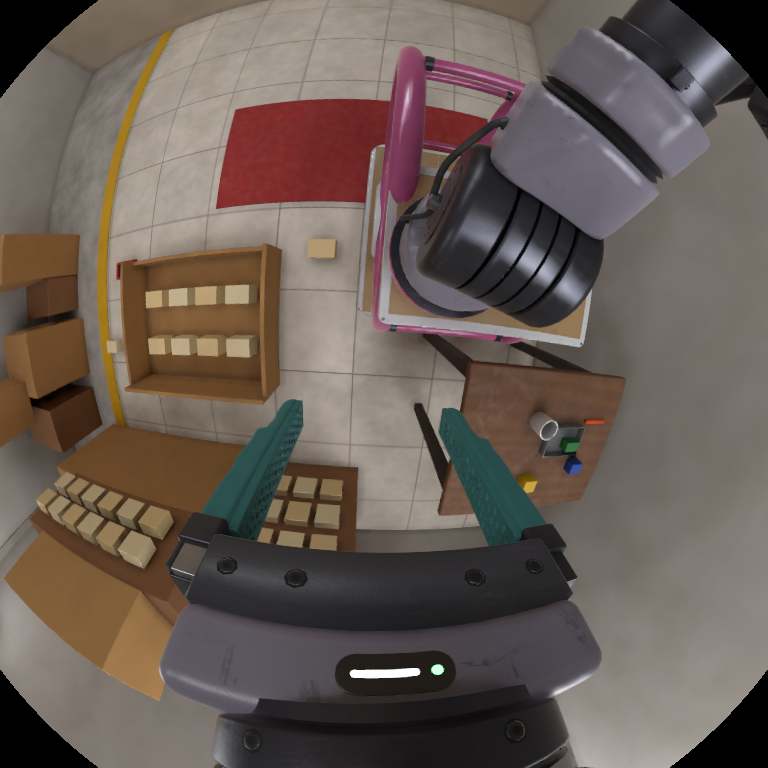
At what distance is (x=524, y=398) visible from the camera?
714 millimetres

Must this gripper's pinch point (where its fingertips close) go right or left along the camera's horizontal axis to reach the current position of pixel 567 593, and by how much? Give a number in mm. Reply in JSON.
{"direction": "right", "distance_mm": 46}

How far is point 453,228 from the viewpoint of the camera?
15.8 cm

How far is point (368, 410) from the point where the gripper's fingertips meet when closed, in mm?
1391

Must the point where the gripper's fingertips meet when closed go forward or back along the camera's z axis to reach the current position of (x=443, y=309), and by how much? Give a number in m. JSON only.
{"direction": "forward", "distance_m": 0.206}

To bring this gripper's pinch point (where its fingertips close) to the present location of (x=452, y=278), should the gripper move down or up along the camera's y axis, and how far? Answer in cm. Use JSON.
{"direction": "up", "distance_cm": 9.6}

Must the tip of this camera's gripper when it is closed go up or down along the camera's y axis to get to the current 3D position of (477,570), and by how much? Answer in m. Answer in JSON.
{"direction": "down", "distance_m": 0.021}

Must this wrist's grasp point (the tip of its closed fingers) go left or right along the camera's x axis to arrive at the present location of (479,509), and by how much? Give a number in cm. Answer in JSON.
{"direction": "right", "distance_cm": 4.4}

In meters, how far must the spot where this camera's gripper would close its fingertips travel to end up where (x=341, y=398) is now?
1.371

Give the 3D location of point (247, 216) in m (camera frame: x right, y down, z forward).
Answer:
(-0.690, -0.847, 1.175)

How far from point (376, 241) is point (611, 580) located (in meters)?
1.620

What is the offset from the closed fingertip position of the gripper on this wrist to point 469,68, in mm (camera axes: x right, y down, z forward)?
(158, -579, 104)

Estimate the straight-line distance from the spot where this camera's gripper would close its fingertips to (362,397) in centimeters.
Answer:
136.2

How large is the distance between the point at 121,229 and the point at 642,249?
104.81 inches

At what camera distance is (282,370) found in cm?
145.1

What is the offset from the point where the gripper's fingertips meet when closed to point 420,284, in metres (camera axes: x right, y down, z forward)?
(0.049, -0.135, 0.152)

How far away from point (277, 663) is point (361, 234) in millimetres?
1444

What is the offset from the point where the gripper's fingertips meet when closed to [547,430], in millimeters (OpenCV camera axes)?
(465, 111, 546)

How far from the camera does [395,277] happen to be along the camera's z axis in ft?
1.176

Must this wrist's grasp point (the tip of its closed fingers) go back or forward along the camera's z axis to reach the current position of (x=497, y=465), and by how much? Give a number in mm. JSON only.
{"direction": "back", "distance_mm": 58}
